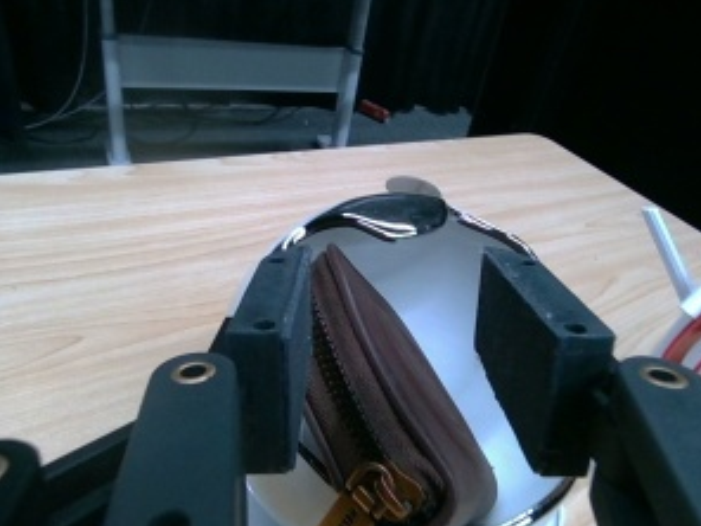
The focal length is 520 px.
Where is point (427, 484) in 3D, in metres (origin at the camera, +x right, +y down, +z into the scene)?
(0.017, 0.048, 0.112)

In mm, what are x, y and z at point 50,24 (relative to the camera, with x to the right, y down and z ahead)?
(-892, -709, 1506)

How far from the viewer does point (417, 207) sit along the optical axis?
7.34 inches

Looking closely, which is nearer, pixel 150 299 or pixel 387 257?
pixel 387 257

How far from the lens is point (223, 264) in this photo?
0.327 meters

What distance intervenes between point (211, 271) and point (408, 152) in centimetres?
26.7

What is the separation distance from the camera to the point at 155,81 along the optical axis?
150.0 cm

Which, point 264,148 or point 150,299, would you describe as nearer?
point 150,299

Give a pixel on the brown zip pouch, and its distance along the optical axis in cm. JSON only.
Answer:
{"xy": [384, 392], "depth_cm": 12.1}

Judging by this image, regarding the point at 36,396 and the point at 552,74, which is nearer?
the point at 36,396

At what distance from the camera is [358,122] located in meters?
2.177

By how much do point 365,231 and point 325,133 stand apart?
1.908 meters

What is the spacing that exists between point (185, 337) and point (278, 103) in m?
1.906

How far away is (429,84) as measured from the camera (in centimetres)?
224.3

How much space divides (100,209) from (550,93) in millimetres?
1322

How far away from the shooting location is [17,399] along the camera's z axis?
0.227 meters

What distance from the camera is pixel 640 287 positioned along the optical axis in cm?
39.2

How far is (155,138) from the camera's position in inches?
67.95
